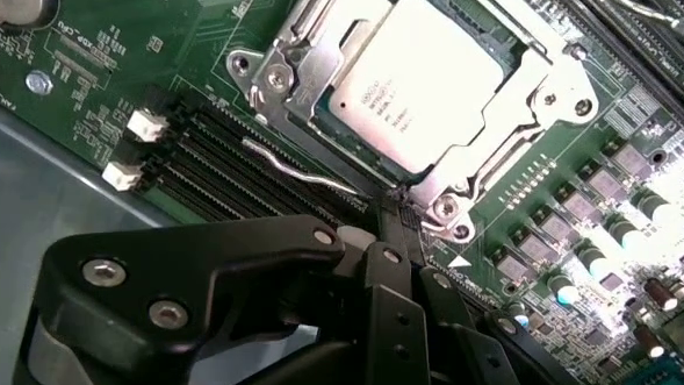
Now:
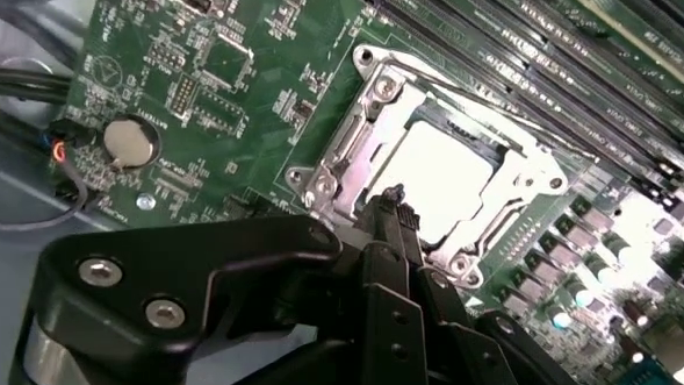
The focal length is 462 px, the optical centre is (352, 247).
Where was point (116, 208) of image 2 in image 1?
[0, 90]
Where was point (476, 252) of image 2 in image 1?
[469, 194]
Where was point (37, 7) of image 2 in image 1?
out of view
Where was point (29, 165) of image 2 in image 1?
out of view
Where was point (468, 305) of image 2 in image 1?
[452, 266]
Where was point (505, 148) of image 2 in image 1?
[524, 46]
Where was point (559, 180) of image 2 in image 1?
[588, 104]
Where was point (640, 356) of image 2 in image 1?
[660, 351]
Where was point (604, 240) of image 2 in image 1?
[635, 194]
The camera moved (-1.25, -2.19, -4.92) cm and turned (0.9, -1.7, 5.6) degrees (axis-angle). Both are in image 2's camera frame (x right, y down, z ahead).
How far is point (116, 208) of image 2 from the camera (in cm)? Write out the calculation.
In image 1: (0, 90)
Lens distortion: small
Corrected for the turn = (0, 90) rotated by (-0.9, 1.7, -5.6) degrees = (10, 135)
Shift in x = 10 - 116 = -106 px
Pixels from centre = 10 - 352 = -342 px
Depth = (focal length * move right - pixels from centre * move ahead) / shift = (462 * (-1.25) - (-342) * (-4.92)) / (-106) = (-577.5 - 1682.64) / (-106) = -2260.14 / (-106) = 21.3 cm
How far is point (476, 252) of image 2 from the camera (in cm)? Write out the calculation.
In image 1: (469, 194)
Lens distortion: small
Corrected for the turn = (469, 194) rotated by (-0.9, 1.7, -5.6) degrees = (478, 189)
Shift in y = 189 - 252 = -63 px
Pixels from centre = 189 - 247 = -58 px
Depth = (focal length * move down - pixels from centre * move ahead) / shift = (462 * (-2.19) - (-58) * (-4.92)) / (-63) = (-1011.78 - 285.36) / (-63) = -1297.14 / (-63) = 20.6 cm
